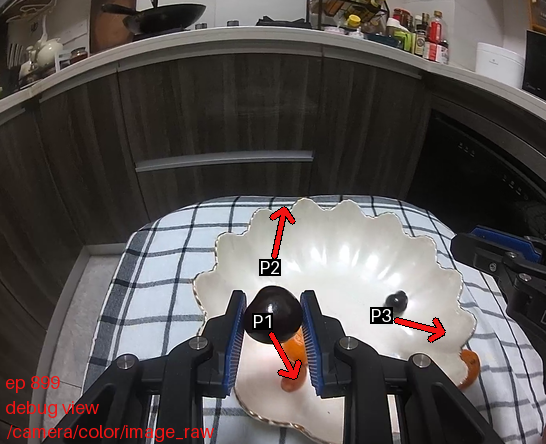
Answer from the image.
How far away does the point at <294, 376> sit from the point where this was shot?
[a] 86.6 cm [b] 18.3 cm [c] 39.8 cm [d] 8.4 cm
[b]
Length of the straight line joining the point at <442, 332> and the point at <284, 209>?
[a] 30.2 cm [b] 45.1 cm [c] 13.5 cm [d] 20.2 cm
[a]
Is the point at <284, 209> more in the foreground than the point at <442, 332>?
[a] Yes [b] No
[b]
